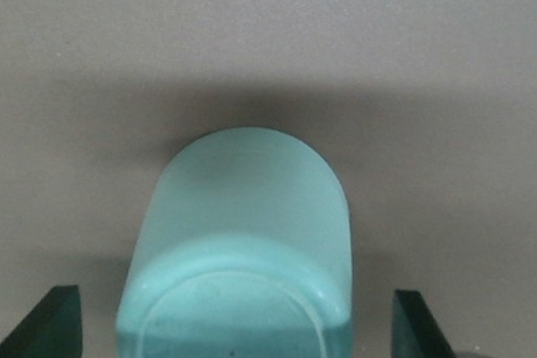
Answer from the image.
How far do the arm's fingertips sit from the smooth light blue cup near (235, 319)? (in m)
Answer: 0.048 m
